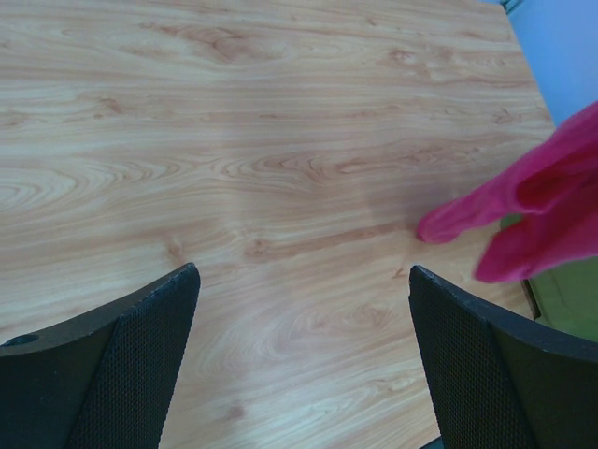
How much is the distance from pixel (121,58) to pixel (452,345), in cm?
About 46.3 cm.
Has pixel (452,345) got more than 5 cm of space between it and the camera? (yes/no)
Yes.
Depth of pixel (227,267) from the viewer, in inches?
Pixel (227,267) sits about 15.7 in away.
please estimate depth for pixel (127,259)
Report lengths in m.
Somewhere near 0.361 m.
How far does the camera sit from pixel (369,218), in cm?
About 49.4 cm.
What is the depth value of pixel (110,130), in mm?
Around 389 mm.
